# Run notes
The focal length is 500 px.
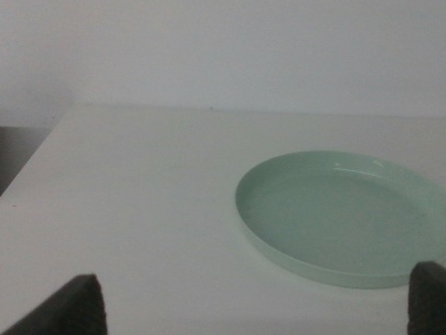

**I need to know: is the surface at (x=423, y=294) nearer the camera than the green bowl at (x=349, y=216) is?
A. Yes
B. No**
A

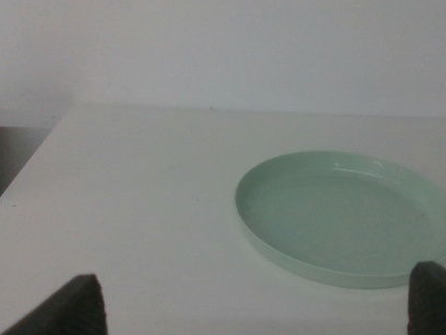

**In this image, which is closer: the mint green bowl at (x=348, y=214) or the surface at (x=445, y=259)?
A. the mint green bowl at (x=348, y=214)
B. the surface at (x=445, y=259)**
B

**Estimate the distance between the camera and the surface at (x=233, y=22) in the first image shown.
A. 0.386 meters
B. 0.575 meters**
B

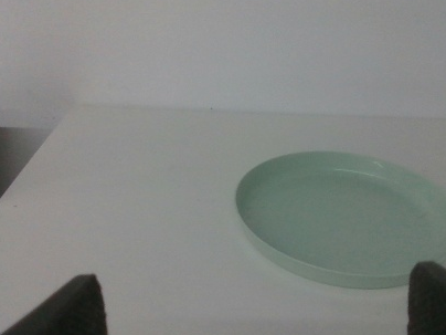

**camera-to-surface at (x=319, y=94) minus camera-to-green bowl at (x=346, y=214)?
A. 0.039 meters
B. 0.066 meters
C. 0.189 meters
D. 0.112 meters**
C

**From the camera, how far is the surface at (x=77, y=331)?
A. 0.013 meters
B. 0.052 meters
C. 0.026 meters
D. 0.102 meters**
D

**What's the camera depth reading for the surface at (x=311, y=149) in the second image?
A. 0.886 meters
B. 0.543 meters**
B

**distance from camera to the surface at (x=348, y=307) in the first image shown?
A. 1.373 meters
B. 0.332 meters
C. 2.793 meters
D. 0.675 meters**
B

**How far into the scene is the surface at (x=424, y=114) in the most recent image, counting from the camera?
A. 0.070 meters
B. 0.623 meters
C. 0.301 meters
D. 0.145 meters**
B

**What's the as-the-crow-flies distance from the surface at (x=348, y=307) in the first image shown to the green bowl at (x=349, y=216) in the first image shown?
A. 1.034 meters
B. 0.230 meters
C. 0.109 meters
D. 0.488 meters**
C

